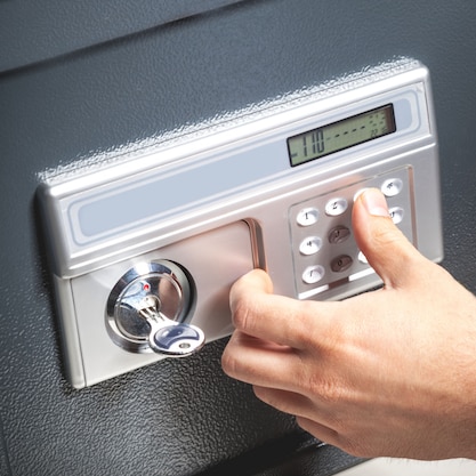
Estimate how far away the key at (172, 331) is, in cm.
74.8
